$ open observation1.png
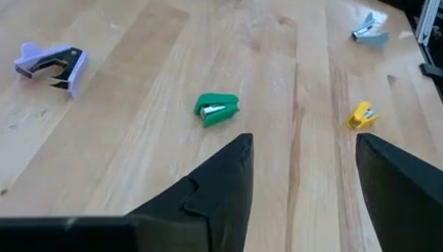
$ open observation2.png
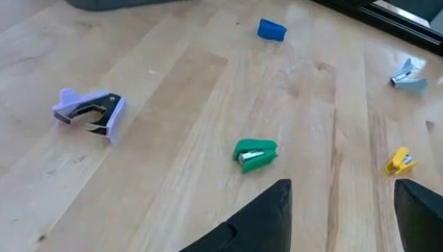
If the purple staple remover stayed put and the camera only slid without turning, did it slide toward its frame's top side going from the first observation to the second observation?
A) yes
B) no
A
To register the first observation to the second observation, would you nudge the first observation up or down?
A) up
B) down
B
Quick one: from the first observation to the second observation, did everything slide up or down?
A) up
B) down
B
